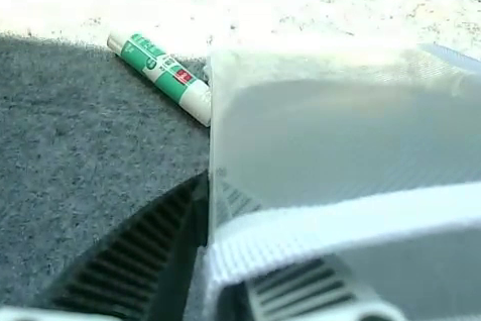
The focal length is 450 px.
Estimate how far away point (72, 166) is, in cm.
27.6
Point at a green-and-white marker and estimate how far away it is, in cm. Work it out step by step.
Location: (136, 49)
Edges: (155, 85), (176, 59)
Size in the image = sqrt((176 - 155)^2 + (85 - 59)^2) = 33 px
True size: about 1.9 cm
Distance = focal length * true size / size in the image = 450 * 1.9 / 33 = 25.9 cm
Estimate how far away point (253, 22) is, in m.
0.29
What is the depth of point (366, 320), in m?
0.07
